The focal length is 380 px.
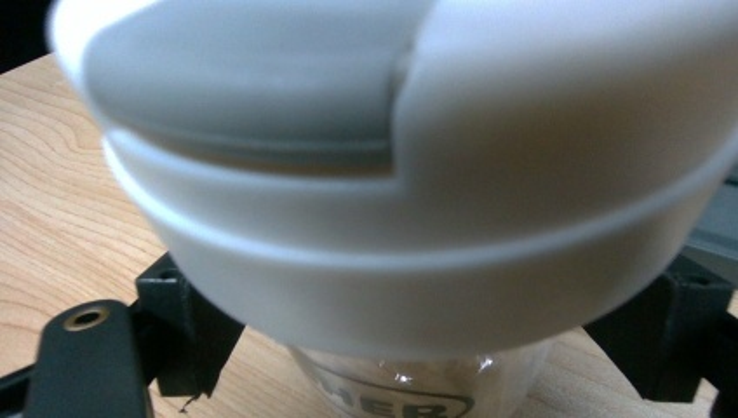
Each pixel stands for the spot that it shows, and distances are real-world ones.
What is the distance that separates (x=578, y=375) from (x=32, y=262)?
0.231 m

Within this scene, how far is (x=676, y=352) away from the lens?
0.065 metres

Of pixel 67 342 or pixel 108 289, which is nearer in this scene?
pixel 67 342

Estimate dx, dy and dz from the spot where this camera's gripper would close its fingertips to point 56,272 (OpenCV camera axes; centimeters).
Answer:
(-15.0, 2.2, 5.7)

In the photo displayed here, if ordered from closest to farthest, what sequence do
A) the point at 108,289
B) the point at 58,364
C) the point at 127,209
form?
1. the point at 58,364
2. the point at 108,289
3. the point at 127,209

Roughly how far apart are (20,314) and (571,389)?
0.690 ft

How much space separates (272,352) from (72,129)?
0.234 meters

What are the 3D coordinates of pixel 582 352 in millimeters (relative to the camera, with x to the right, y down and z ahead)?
(69, 46, 120)

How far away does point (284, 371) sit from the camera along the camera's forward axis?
127 millimetres

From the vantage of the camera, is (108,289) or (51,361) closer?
(51,361)

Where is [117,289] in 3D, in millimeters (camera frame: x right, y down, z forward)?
(-106, 34, 159)

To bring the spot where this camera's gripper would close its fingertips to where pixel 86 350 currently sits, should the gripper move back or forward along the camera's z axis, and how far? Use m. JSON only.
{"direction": "back", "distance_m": 0.058}

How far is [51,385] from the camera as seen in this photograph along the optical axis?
0.048 metres

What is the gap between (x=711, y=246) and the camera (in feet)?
0.416

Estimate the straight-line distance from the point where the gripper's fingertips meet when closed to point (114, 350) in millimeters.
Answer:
75

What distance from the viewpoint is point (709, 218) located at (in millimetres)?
131

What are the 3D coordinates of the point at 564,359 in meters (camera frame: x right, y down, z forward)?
(0.062, 0.048, 0.120)

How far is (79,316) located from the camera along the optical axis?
0.200ft

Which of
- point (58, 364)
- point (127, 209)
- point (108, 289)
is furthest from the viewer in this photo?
point (127, 209)

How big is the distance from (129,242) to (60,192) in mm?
73

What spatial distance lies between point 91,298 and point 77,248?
0.118 feet

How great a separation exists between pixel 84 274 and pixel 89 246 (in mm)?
18

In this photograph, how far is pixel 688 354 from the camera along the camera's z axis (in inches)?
2.56

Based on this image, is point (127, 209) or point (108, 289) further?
point (127, 209)

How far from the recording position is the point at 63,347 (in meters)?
0.054

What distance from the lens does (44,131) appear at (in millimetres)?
259
